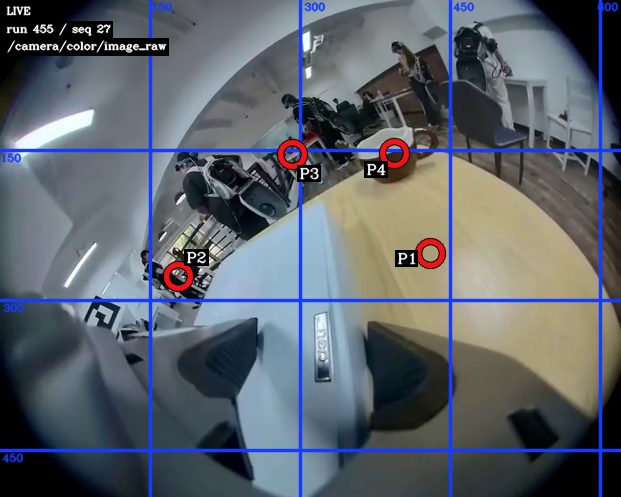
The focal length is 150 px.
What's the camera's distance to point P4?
That's 18.4 cm.

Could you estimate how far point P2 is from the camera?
I'd say 217.7 cm.

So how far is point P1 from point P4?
~16.0 cm

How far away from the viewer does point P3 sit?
Point P3 sits about 240.6 cm away.

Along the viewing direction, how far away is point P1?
It's 12.7 cm away.

